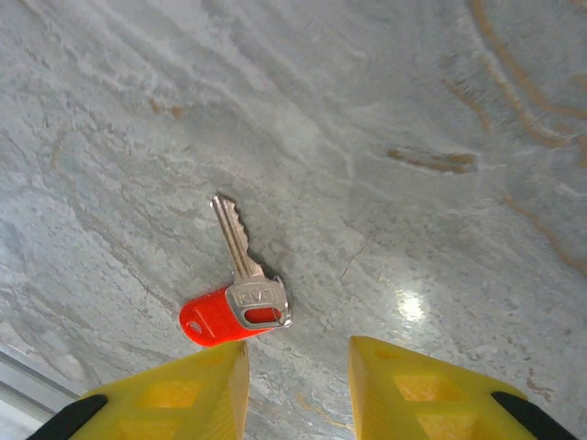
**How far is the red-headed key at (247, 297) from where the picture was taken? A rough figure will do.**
Seen from the camera, the red-headed key at (247, 297) lies at a depth of 5 in.

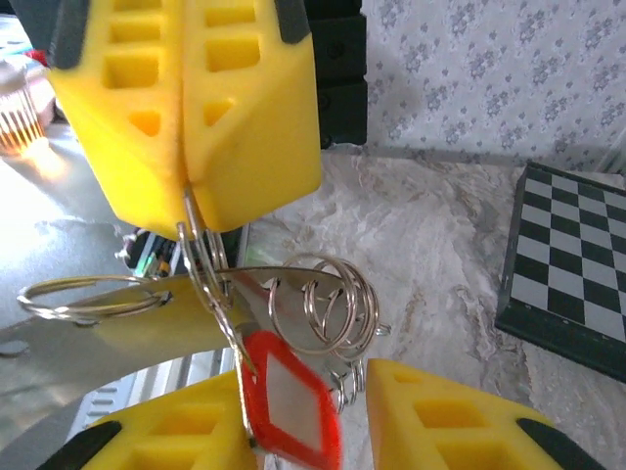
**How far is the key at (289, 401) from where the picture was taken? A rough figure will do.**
Seen from the camera, the key at (289, 401) lies at a depth of 3 in.

